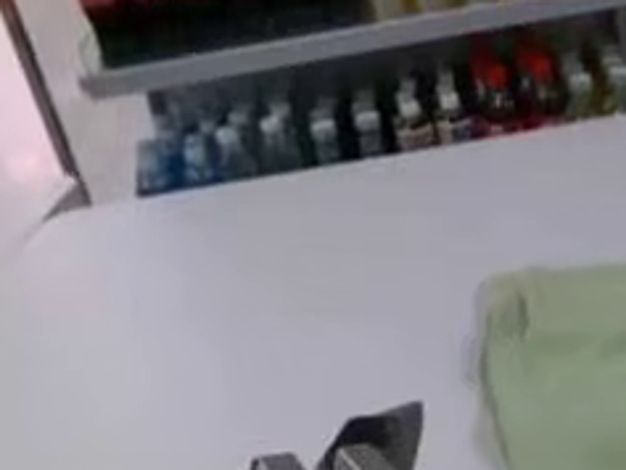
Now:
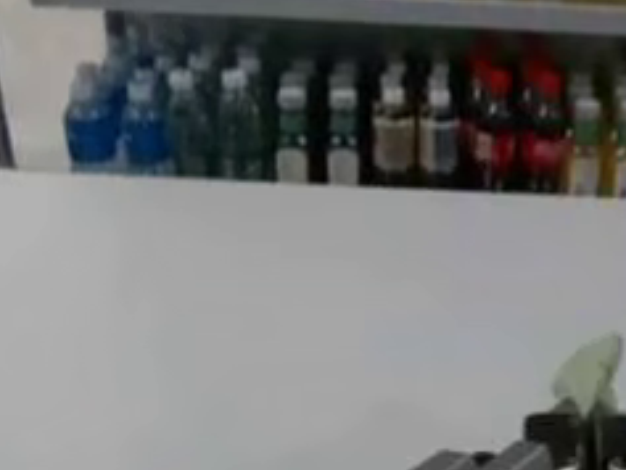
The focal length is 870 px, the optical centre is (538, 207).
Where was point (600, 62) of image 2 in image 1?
[585, 38]
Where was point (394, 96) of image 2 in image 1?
[411, 108]
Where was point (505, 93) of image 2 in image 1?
[506, 84]
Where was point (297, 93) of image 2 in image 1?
[326, 125]
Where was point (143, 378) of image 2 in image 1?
[280, 289]
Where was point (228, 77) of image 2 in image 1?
[266, 125]
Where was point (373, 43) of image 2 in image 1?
[383, 67]
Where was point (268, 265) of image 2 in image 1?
[341, 214]
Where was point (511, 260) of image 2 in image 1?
[510, 176]
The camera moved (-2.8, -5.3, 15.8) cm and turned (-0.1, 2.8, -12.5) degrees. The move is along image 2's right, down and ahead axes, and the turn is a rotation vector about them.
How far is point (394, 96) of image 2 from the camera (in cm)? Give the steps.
In image 1: (411, 108)
Lens distortion: small
With the camera's turn undone = (411, 108) rotated by (0.1, -2.8, 12.5) degrees = (392, 76)
Parallax in y = 76 - 96 = -20 px
Pixels from centre = 76 - 207 = -131 px
Depth = (focal length * move down - pixels from centre * move ahead) / parallax = (870 * (-5.3) - (-131) * 15.8) / (-20) = (-4611 - (-2069.8)) / (-20) = -2541.2 / (-20) = 127.1 cm
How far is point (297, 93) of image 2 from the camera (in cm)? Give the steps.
In image 1: (326, 125)
Lens distortion: small
With the camera's turn undone = (326, 125) rotated by (0.1, -2.8, 12.5) degrees = (304, 73)
Parallax in y = 73 - 93 = -20 px
Pixels from centre = 73 - 207 = -134 px
Depth = (focal length * move down - pixels from centre * move ahead) / parallax = (870 * (-5.3) - (-134) * 15.8) / (-20) = (-4611 - (-2117.2)) / (-20) = -2493.8 / (-20) = 124.7 cm
